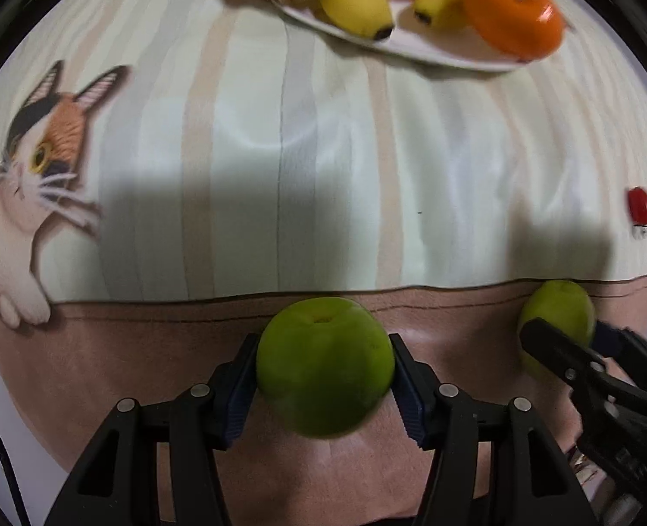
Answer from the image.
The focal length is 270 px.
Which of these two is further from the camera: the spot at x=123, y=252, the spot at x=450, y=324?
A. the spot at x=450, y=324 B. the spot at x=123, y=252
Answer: A.
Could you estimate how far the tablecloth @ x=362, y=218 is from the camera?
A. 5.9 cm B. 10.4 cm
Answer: B.
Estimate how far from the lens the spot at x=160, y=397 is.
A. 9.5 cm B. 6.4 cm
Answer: A.
